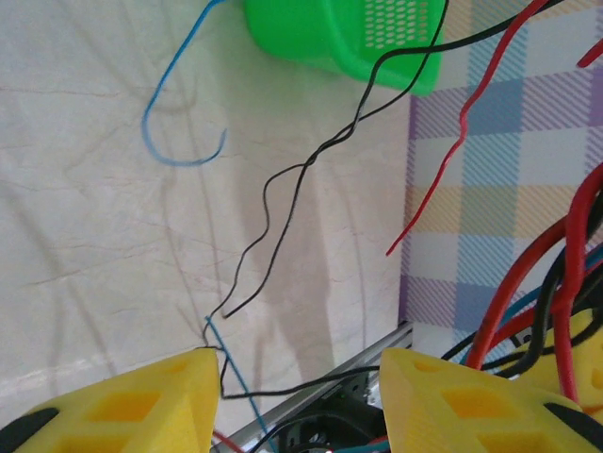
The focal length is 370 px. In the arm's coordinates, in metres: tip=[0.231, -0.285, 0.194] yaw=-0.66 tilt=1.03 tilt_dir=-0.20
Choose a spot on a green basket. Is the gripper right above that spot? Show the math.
Green basket: at (334, 35)
Going straight down, the gripper lands at: (17, 286)
Error right in the picture ≈ 0.145 m
Error up in the picture ≈ 0.152 m
Picture right, in the arm's axes = (cos(yaw), sin(yaw)) = (cos(-0.66), sin(-0.66)) = (0.790, -0.613)
Picture up, in the arm's axes = (-sin(yaw), cos(yaw)) = (0.613, 0.790)
Move = error right · picture right + error up · picture up = 0.145 · (0.790, -0.613) + 0.152 · (0.613, 0.790) = (0.208, 0.031) m
New position = tip + move = (0.231, -0.285) + (0.208, 0.031) = (0.439, -0.254) m
Distance to move = √(0.208² + 0.031²) = 0.210 m
Lined up (within 0.02 m)? 0.210 ≥ 0.02, so no
